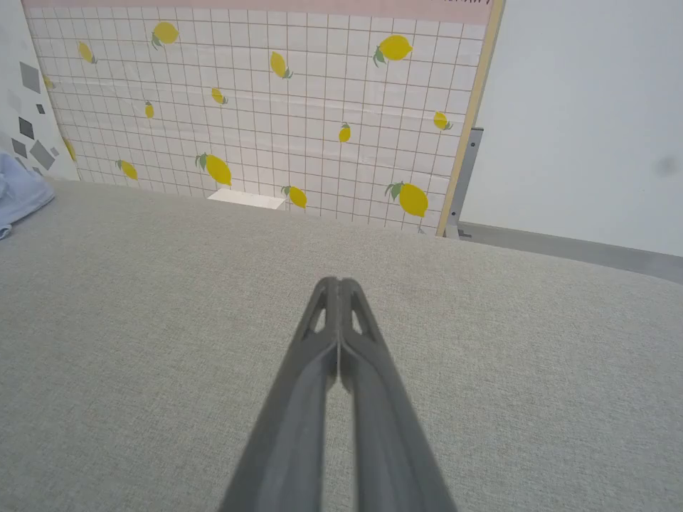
Is pixel 199,299 out past 0.1 m from the camera? Answer: yes
Tell me how far into the scene pixel 158,422 sits, measured from the camera. Answer: 0.234 m
Any idea how far pixel 198,279 is from pixel 30,297? Answer: 0.156 m
Find the distance between pixel 632,330 and the camera. Answer: 0.351 m
depth check: pixel 198,279 beyond pixel 80,212? Answer: no
